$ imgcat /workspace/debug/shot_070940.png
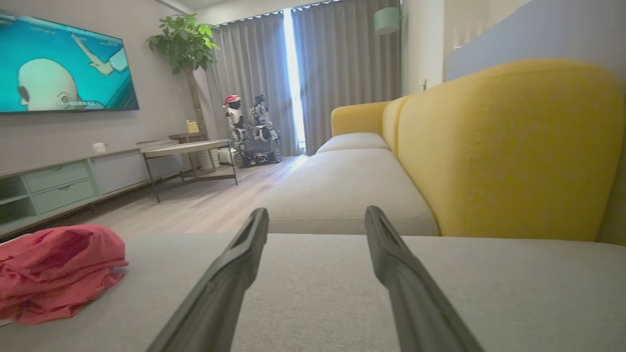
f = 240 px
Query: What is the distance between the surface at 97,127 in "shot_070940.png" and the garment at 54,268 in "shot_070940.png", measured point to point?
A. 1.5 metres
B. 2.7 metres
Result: B. 2.7 metres
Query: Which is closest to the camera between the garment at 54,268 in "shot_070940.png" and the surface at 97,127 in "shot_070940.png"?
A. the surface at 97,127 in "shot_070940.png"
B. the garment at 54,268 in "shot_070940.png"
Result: B. the garment at 54,268 in "shot_070940.png"
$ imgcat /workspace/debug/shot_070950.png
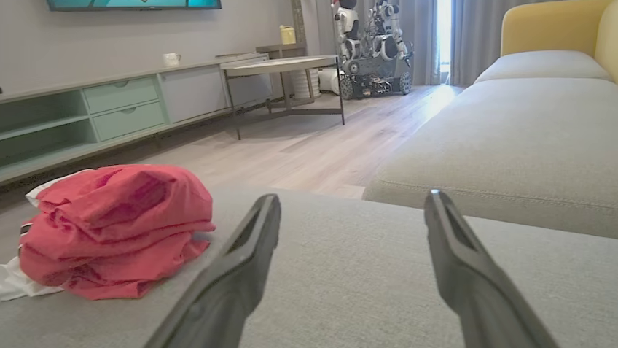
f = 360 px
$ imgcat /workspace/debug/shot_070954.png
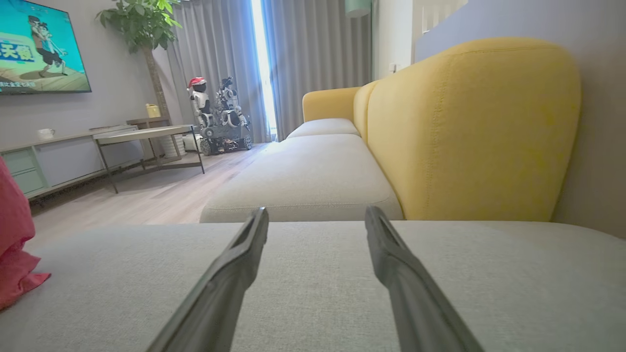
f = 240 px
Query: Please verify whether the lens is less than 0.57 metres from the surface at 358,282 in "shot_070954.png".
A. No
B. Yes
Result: B. Yes
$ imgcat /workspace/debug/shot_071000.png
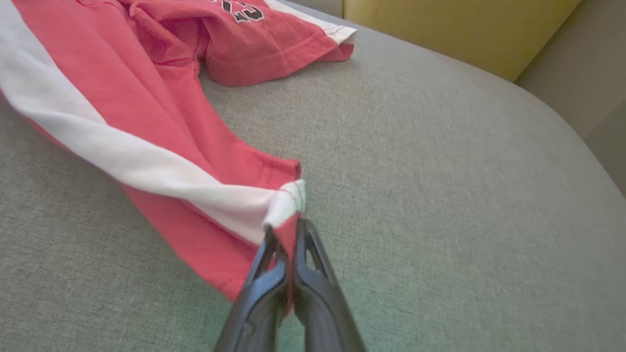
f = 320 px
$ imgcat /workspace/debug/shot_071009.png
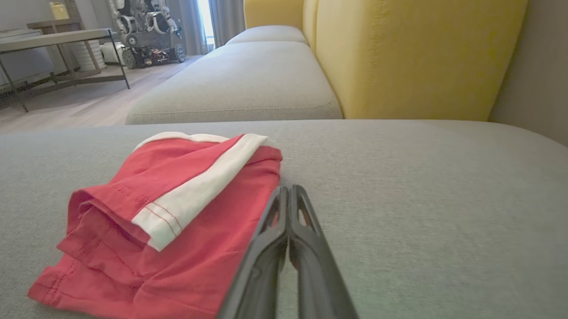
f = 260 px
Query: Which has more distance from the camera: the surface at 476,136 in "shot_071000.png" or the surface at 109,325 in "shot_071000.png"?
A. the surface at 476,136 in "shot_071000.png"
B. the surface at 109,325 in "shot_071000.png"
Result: A. the surface at 476,136 in "shot_071000.png"
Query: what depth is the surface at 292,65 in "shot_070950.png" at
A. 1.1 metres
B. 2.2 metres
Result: B. 2.2 metres
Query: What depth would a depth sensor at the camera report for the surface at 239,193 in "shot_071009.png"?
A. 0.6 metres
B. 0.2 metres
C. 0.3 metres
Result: B. 0.2 metres
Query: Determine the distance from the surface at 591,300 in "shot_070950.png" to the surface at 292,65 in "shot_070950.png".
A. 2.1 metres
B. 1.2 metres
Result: A. 2.1 metres
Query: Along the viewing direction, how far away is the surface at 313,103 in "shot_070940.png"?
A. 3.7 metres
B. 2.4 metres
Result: A. 3.7 metres
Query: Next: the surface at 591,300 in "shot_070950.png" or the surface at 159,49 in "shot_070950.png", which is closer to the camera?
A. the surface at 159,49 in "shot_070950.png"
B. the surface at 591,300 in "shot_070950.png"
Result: B. the surface at 591,300 in "shot_070950.png"
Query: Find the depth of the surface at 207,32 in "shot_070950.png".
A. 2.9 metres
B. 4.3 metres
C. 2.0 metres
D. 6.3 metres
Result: A. 2.9 metres
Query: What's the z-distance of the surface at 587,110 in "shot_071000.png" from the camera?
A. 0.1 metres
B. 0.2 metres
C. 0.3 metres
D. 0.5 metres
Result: D. 0.5 metres
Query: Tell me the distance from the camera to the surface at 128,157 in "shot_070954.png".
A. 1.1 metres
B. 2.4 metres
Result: B. 2.4 metres
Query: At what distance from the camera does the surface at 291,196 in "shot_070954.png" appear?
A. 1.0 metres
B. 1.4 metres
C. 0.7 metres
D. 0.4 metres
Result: C. 0.7 metres
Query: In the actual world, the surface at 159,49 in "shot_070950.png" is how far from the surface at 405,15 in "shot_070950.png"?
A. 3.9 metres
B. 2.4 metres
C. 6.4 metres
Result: B. 2.4 metres
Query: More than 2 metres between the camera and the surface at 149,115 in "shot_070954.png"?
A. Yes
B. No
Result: A. Yes
